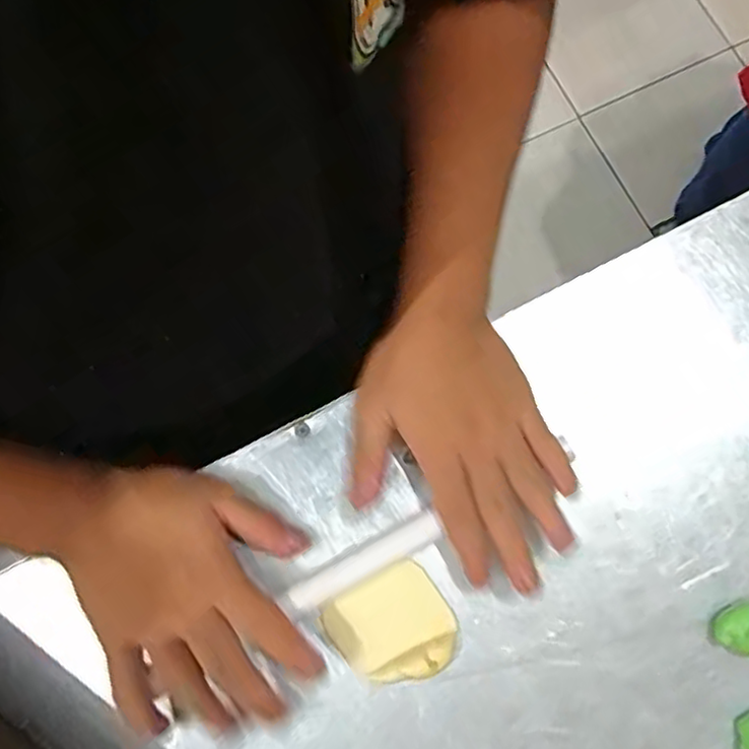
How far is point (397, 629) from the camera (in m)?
0.372
